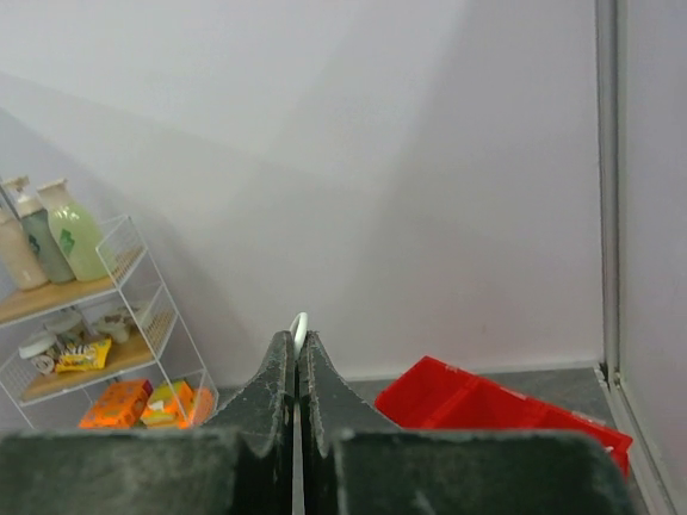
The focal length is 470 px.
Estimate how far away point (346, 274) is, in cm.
94.1
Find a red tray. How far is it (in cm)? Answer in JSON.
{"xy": [470, 408], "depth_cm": 79.3}
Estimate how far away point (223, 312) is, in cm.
107.6
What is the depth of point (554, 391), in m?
0.832
